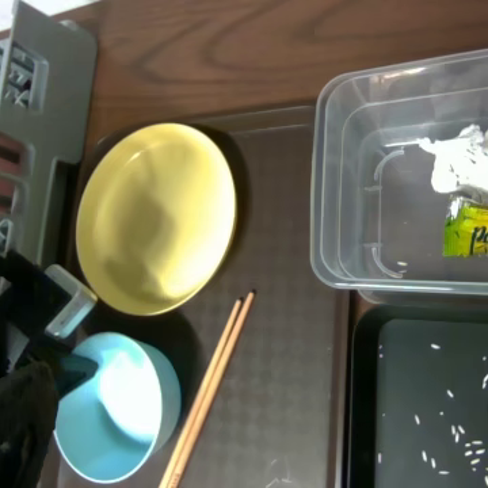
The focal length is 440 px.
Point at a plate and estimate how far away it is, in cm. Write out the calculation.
Pixel: (155, 225)
Opposite edges: (112, 306), (199, 132)
Size in pixels = √((199 - 112)² + (306 - 132)²) = 195 px
Actual size ≈ 18.6 cm
Depth = focal length × actual size / size in pixels = 440 × 18.6 / 195 = 42.0 cm
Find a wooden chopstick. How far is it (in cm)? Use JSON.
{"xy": [224, 350], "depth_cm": 37.9}
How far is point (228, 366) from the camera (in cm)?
37.5
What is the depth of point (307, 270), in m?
0.36
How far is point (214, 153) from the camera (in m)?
0.40
